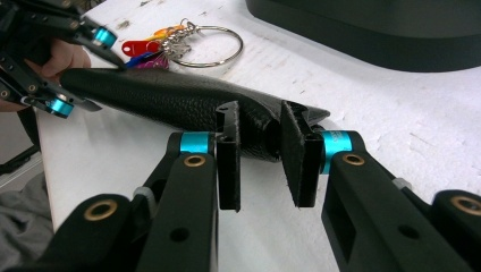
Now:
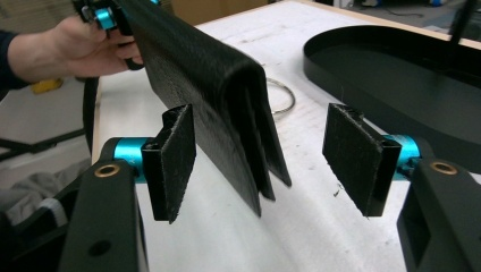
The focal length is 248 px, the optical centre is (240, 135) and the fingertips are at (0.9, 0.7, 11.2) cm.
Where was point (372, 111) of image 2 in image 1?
[324, 33]
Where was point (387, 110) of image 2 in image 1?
[337, 26]
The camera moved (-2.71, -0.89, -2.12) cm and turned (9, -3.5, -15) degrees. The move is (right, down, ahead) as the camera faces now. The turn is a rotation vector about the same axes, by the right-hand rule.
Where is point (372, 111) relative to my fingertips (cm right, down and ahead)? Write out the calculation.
In image 1: (324, 33)
Lens distortion: small
Without the rotation = (324, 33) rotated by (-9, 3.5, 15) degrees = (355, 100)
Disparity in x = 355 - 372 = -17 px
Pixels from centre = 355 - 240 = 115 px
Depth = (focal length * move right - pixels from centre * move ahead) / disparity = (248 * (-2.71) - 115 * (-2.12)) / (-17) = (-672.08 - (-243.8)) / (-17) = -428.28 / (-17) = 25.2 cm
Right of the camera ~ 13.6 cm
Down from the camera ~ -2.5 cm
From the fingertips = (right, down, depth) - fingertips = (13.6, -2.5, 25.2) - (0.9, 0.7, 11.2) = (12.7, -3.2, 14.0) cm
Is that point where the fingertips would close? no
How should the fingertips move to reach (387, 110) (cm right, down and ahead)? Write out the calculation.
In image 1: (337, 26)
Lens distortion: small
Without the rotation = (337, 26) rotated by (-9, 3.5, 15) degrees = (370, 97)
Disparity in x = 370 - 387 = -17 px
Pixels from centre = 370 - 240 = 130 px
Depth = (focal length * move right - pixels from centre * move ahead) / disparity = (248 * (-2.71) - 130 * (-2.12)) / (-17) = (-672.08 - (-275.6)) / (-17) = -396.48 / (-17) = 23.3 cm
Right of the camera ~ 14.0 cm
Down from the camera ~ -2.4 cm
From the fingertips = (right, down, depth) - fingertips = (14.0, -2.4, 23.3) - (0.9, 0.7, 11.2) = (13.1, -3.1, 12.1) cm
Is that point where the fingertips would close? no
